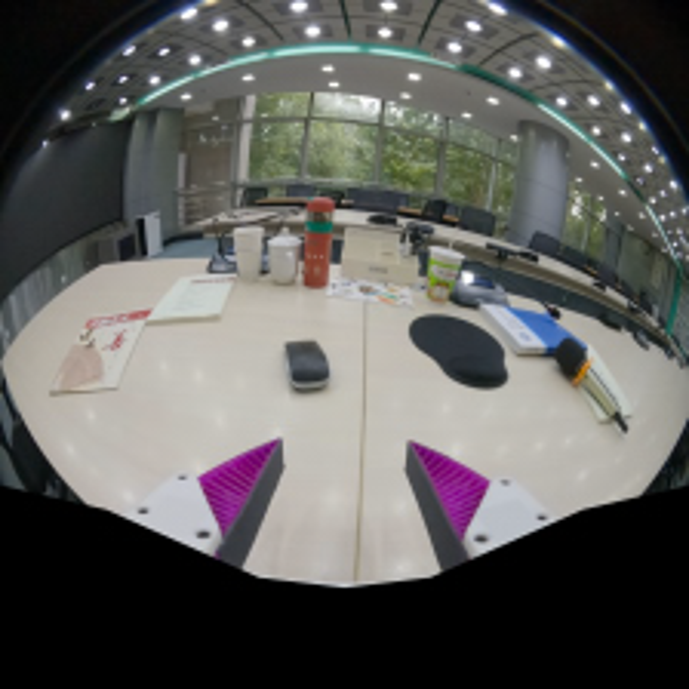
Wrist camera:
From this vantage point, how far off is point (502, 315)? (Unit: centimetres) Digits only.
60.1
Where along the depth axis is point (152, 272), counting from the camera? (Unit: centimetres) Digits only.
73.4
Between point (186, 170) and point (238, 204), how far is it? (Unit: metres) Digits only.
1.539
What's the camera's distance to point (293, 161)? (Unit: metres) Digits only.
4.307
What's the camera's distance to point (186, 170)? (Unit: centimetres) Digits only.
387.4
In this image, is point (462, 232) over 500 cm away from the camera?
No.
